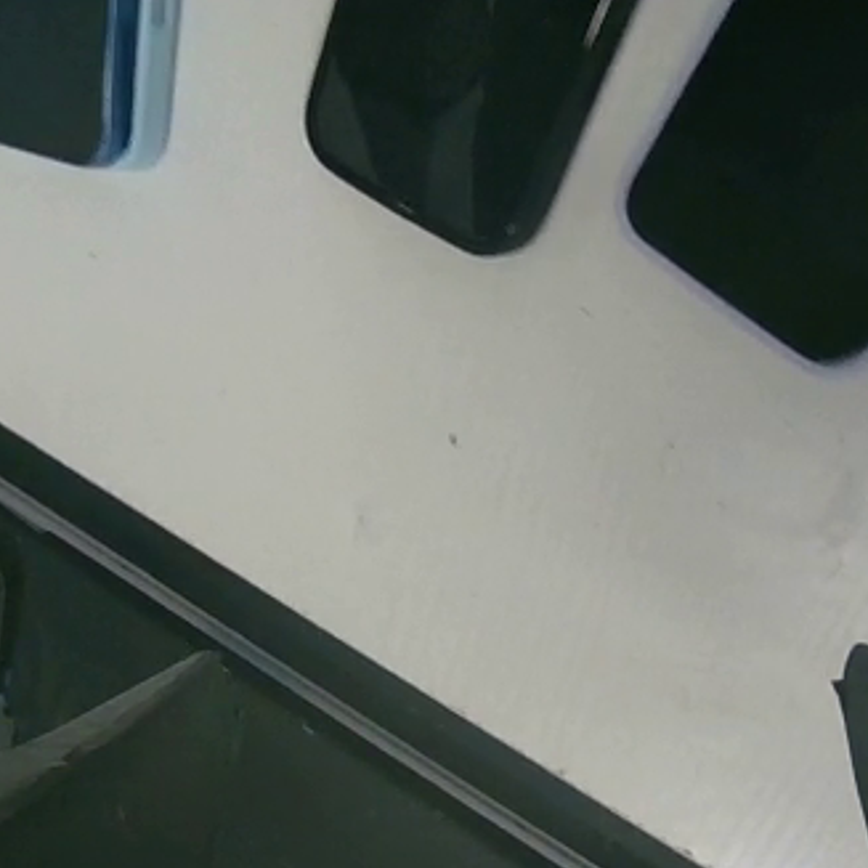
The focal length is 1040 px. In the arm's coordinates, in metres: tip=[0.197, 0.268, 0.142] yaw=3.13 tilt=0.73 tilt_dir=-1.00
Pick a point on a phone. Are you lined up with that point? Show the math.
Phone: at (484, 9)
Where the gripper would land if it went straight down: (771, 483)
Gap right in the image ≈ -0.073 m
Gap up in the image ≈ 0.113 m
Image right, in the arm's axes = (cos(yaw), sin(yaw)) = (cos(3.13), sin(3.13)) = (-1.000, 0.012)
Image up, in the arm's axes = (-sin(yaw), cos(yaw)) = (-0.012, -1.000)
Move = gap right × image right + gap up × image up = -0.073 × (-1.000, 0.012) + 0.113 × (-0.012, -1.000) = (0.072, -0.114) m
Goal = tip + move = (0.197, 0.268) + (0.072, -0.114) = (0.269, 0.154) m
Length of the move = √(0.072² + (-0.114)²) = 0.135 m
Lined up (within 0.02 m)? 0.135 ≥ 0.02, so no
